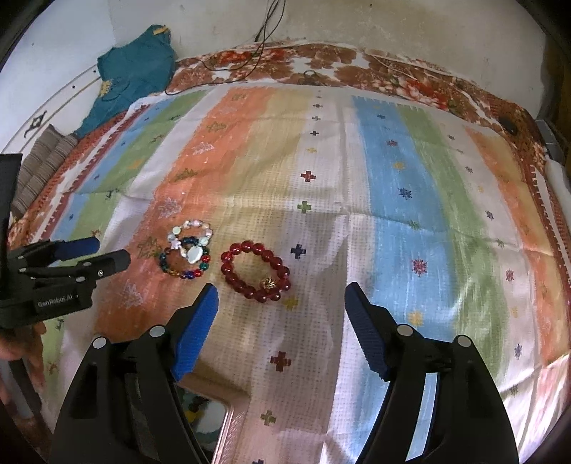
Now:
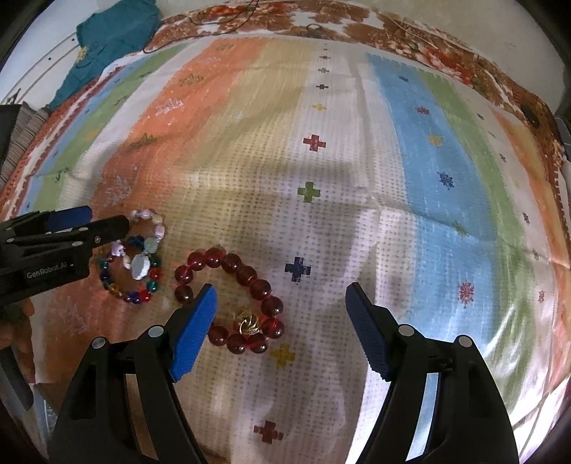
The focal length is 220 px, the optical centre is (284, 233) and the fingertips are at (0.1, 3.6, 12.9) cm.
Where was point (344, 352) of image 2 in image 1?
[329, 299]
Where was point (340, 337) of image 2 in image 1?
[326, 290]
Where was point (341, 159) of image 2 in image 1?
[326, 186]
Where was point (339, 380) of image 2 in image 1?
[327, 316]
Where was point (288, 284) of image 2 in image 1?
[293, 260]
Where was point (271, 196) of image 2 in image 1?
[281, 210]
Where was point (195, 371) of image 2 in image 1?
[230, 318]
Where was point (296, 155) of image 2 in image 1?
[296, 185]
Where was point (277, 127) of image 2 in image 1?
[283, 167]
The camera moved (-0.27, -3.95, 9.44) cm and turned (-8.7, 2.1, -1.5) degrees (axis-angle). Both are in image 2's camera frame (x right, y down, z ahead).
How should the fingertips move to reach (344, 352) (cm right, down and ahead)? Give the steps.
Same point in image 1: (329, 299)
Lens distortion: too large to triangulate
Estimated depth ≈ 11.7 cm
Right of the camera ≈ 3.7 cm
Down from the camera ≈ 7.3 cm
Offset = (right, down, depth) − fingertips = (3.7, 7.3, 11.7) − (0.1, 3.6, 12.9) = (3.6, 3.7, -1.2) cm
If I closed now, would that point be between the fingertips? no
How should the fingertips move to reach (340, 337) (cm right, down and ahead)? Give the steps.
Same point in image 1: (326, 290)
Lens distortion: too large to triangulate
Estimated depth ≈ 12.2 cm
Right of the camera ≈ 3.5 cm
Down from the camera ≈ 6.4 cm
Offset = (right, down, depth) − fingertips = (3.5, 6.4, 12.2) − (0.1, 3.6, 12.9) = (3.4, 2.8, -0.7) cm
If I closed now, would that point be between the fingertips? no
